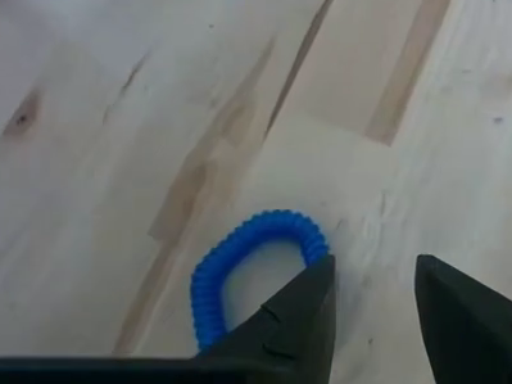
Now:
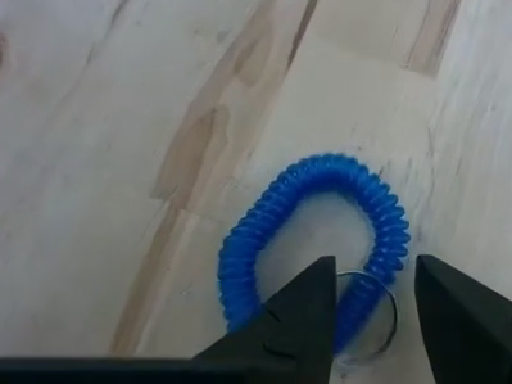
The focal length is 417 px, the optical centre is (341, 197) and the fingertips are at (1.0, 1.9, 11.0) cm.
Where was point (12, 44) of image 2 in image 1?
[43, 104]
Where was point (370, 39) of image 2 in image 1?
[338, 111]
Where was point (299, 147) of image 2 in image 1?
[272, 200]
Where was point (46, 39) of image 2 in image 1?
[71, 101]
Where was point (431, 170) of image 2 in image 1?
[381, 225]
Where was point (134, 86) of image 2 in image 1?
[140, 143]
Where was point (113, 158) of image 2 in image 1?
[120, 203]
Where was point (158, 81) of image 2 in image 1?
[160, 139]
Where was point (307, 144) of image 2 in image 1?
[279, 198]
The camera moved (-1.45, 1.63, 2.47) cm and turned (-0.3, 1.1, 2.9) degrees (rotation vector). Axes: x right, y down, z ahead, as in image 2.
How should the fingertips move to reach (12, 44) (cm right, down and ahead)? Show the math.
Same point in image 1: (43, 104)
Lens distortion: small
Without the rotation = (43, 104) rotated by (0.3, -1.1, -2.9) degrees = (26, 116)
Parallax in y = 116 - 44 = 72 px
Pixels from centre = 116 - 197 = -81 px
Depth = (focal length * move down - pixels from centre * move ahead) / parallax = (417 * 1.63 - (-81) * 2.47) / 72 = (679.71 - (-200.07)) / 72 = 879.78 / 72 = 12.2 cm
Right of the camera: about -9.8 cm
Down from the camera: about -4.5 cm
Offset = (right, down, depth) - fingertips = (-9.8, -4.5, 12.2) - (1.0, 1.9, 11.0) = (-10.8, -6.4, 1.2) cm
Is that point where the fingertips would close? no
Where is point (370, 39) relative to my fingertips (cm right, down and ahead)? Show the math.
Same point in image 1: (338, 111)
Lens distortion: small
Without the rotation = (338, 111) rotated by (0.3, -1.1, -2.9) degrees = (326, 109)
Parallax in y = 109 - 39 = 70 px
Pixels from centre = 109 - 197 = -88 px
Depth = (focal length * move down - pixels from centre * move ahead) / parallax = (417 * 1.63 - (-88) * 2.47) / 70 = (679.71 - (-217.36)) / 70 = 897.07 / 70 = 12.8 cm
Right of the camera = (x - centre x) * depth / focal length = (370 - 341) * 12.8 / 417 = 0.9 cm
Down from the camera = (y - centre y) * depth / focal length = (39 - 197) * 12.8 / 417 = -4.8 cm
Offset = (right, down, depth) - fingertips = (0.9, -4.8, 12.8) - (1.0, 1.9, 11.0) = (-0.1, -6.7, 1.8) cm
Is that point where the fingertips would close? no
